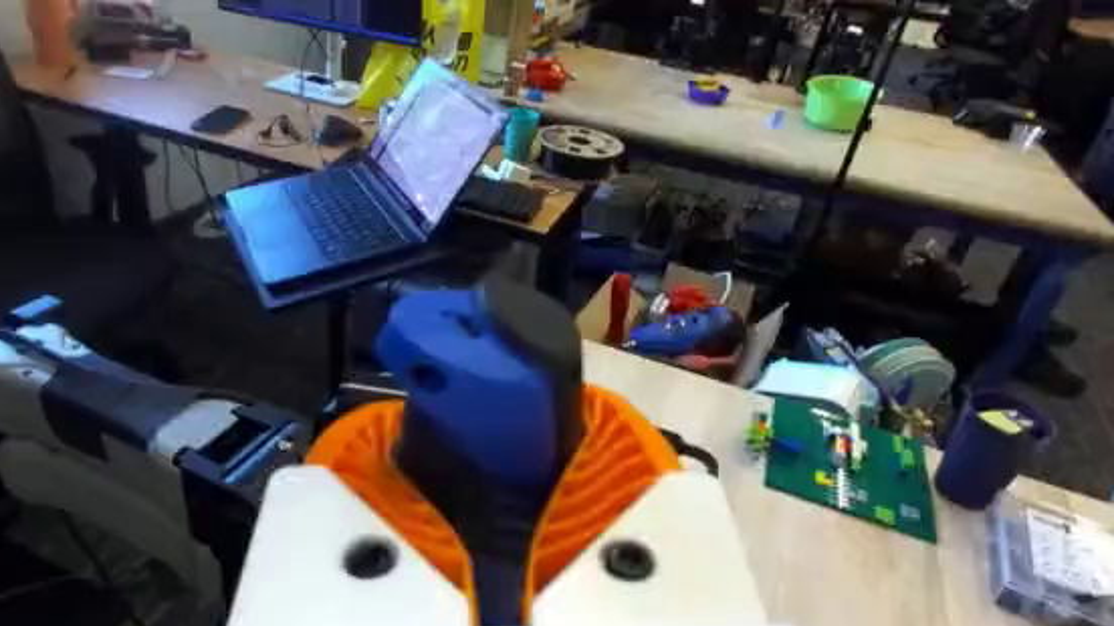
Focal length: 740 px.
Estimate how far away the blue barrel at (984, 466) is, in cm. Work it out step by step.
True size ≈ 11.4 cm
Edge pixels: (965, 505), (1018, 400)
Apparent size = √((1018 - 965)² + (505 - 400)²) = 118 px
Depth = focal length × true size / apparent size = 740 × 11.4 / 118 = 71.5 cm
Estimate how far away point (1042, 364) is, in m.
2.696
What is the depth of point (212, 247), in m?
2.738
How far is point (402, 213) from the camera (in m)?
1.124
